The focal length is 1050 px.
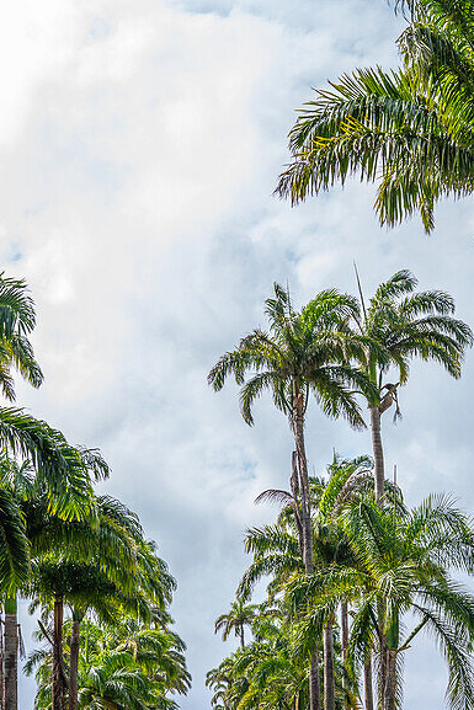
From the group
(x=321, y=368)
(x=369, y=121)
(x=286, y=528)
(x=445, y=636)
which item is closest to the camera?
(x=369, y=121)

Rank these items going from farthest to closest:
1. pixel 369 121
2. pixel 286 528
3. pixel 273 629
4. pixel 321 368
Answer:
pixel 273 629
pixel 286 528
pixel 321 368
pixel 369 121

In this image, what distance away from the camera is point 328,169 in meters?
18.5

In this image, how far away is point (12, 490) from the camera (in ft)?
75.2

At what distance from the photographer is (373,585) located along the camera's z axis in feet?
89.8

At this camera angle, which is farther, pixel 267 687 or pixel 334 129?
pixel 267 687

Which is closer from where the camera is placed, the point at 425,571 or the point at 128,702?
the point at 425,571

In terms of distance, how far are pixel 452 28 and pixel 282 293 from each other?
796 inches

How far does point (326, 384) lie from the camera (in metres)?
36.7

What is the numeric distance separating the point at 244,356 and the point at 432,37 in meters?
21.9

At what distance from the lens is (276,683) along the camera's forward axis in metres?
50.6

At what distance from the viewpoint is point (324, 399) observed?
122ft

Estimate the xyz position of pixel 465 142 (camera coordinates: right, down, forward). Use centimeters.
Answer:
(360, -334, 1697)

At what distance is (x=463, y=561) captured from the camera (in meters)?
25.3

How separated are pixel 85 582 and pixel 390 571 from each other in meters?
11.9

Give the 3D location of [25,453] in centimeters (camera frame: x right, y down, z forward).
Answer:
(-401, 187, 1961)

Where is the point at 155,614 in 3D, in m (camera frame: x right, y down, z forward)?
(-4.85, 15.54, 61.75)

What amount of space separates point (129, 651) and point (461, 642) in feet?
89.6

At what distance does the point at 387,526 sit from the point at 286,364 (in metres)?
10.6

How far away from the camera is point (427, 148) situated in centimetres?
1740

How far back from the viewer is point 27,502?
2785 centimetres

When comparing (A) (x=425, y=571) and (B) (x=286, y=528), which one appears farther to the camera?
(B) (x=286, y=528)

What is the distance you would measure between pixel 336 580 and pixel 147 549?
15967 millimetres
